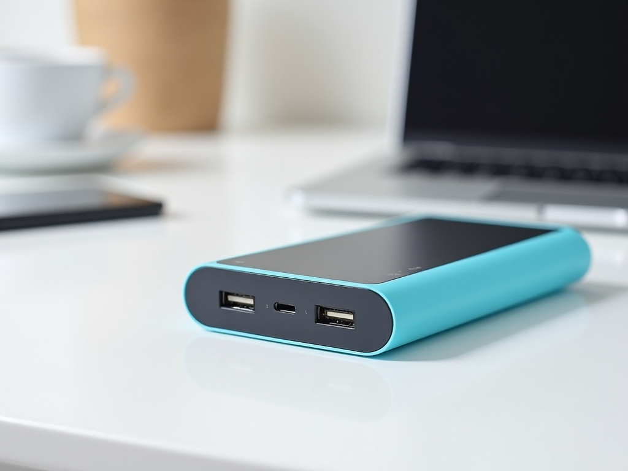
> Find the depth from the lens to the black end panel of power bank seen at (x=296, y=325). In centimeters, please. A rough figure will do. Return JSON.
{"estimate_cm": 46}
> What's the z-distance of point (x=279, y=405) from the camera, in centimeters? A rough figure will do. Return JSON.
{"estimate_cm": 41}
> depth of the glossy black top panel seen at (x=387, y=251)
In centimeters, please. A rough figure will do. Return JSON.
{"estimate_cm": 50}
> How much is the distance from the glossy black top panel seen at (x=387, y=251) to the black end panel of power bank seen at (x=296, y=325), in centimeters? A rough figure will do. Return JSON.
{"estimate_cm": 6}
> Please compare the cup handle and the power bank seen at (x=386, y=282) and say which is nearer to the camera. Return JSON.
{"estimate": "power bank"}
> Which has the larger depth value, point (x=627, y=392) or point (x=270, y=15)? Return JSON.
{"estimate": "point (x=270, y=15)"}
